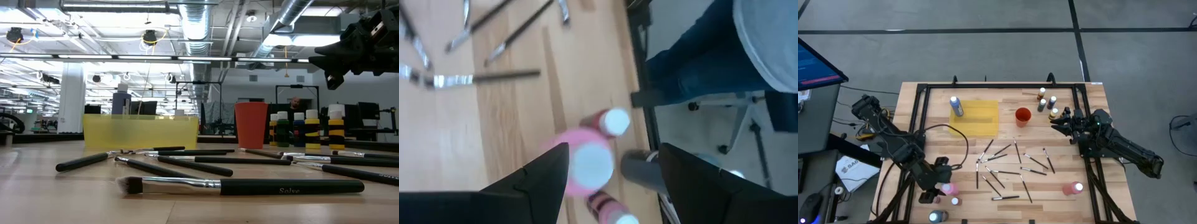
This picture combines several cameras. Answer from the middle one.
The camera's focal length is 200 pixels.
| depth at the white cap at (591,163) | 12cm |
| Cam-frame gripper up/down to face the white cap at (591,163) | down |
